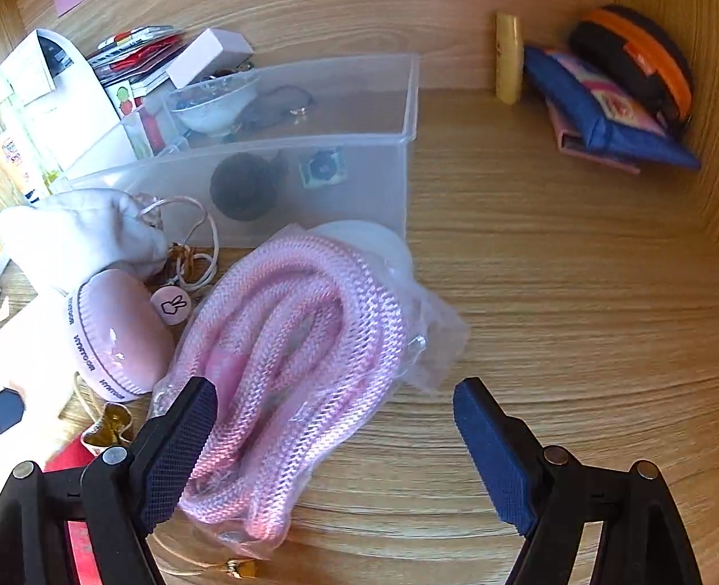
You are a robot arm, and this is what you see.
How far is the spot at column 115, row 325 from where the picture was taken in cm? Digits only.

11.7

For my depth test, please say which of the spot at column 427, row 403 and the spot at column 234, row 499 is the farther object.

spot at column 427, row 403

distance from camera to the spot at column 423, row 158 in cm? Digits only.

25.7

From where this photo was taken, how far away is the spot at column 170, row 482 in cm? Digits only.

6.9

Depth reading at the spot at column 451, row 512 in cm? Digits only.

10.8

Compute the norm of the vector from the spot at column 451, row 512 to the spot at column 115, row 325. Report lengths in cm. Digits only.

14.8

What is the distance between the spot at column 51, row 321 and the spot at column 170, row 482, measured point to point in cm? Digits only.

12.8

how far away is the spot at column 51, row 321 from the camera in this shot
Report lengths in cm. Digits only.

12.8

